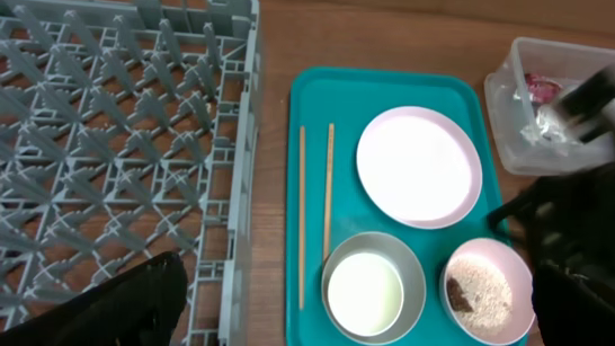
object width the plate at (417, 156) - 18.7 centimetres
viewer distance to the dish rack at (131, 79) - 47.8 centimetres
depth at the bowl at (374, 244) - 44.5 centimetres
